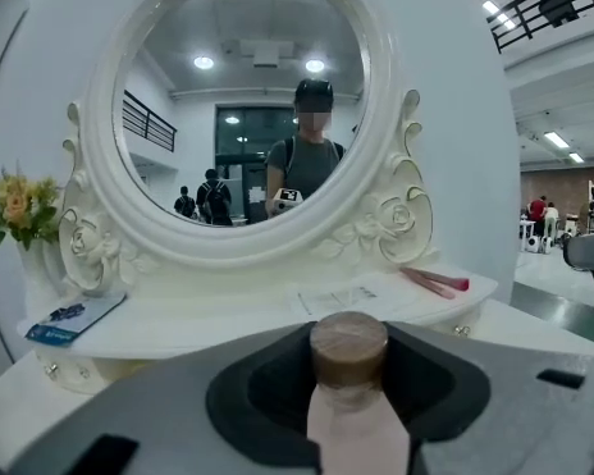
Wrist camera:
I want to know how far the brown cap at (350, 347) is from the camera.
Answer:
About 76 millimeters
From where this photo was taken, how far away is the spot at pixel (282, 309)?
Answer:
About 228 millimeters
What's the depth of the spot at pixel (368, 347) in this frame?
Answer:
About 73 millimeters
Please report the distance between the lens and the spot at pixel (320, 167).
Answer:
About 278 millimeters
What depth does the camera see the spot at pixel (410, 122) at?
Answer:
About 250 millimeters
How far apart are the brown cap at (350, 347) and the spot at pixel (309, 53) in real space, point to point?
Answer:
About 419 millimeters
How far is it from the spot at pixel (320, 167) over to the spot at pixel (333, 218)?
Answer:
About 83 millimeters
